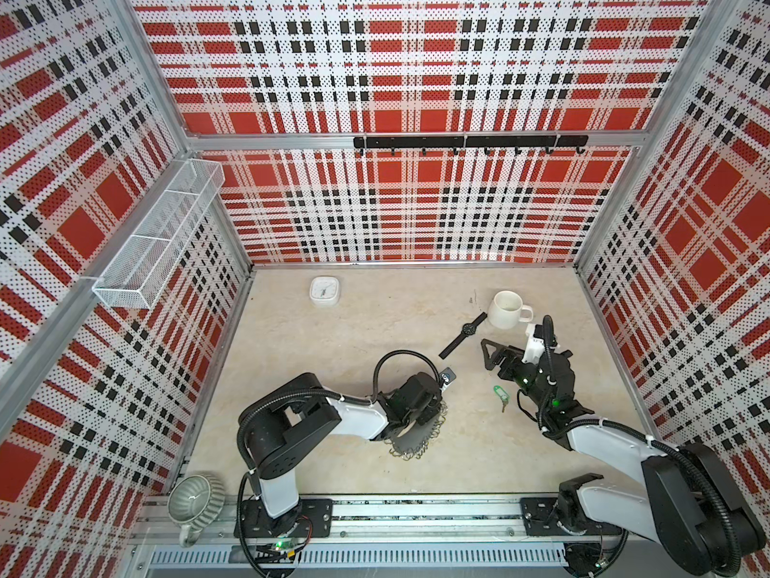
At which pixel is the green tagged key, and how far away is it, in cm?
(502, 394), 93.1 cm
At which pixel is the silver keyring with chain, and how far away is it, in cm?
(407, 449), 83.8 cm
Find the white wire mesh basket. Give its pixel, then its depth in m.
(131, 280), 0.690 m
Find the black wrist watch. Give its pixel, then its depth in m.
(468, 329), 1.065 m
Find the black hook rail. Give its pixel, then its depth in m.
(456, 143), 0.916 m
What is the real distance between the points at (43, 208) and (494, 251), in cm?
116.0
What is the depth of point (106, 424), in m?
0.684
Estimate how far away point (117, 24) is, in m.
0.720
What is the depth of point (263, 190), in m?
1.061
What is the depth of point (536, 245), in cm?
124.2
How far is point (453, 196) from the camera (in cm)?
109.8
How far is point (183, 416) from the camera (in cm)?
92.0
